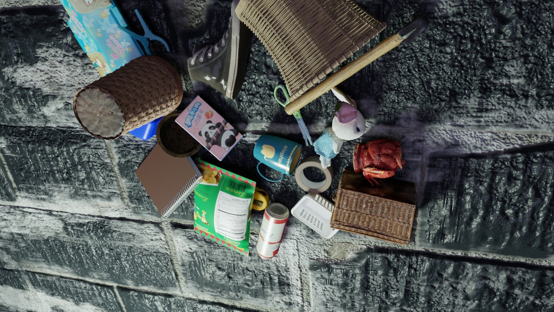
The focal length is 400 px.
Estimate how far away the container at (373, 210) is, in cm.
95.8
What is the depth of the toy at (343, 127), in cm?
90.6
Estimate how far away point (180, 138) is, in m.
1.01
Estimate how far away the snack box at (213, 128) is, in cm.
100.5
